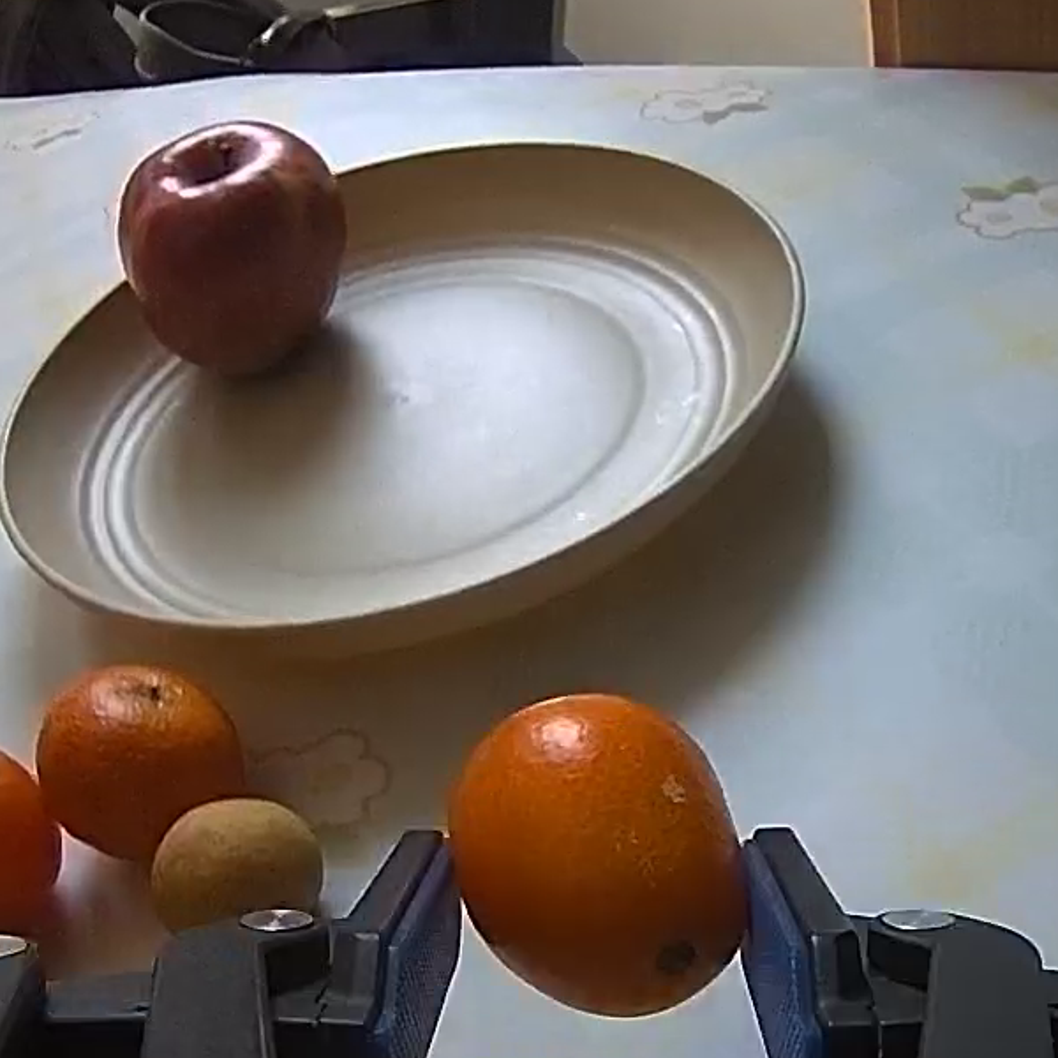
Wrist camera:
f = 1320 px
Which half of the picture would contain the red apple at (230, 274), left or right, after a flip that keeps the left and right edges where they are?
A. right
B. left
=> B.
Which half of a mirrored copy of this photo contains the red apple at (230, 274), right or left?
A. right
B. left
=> A.
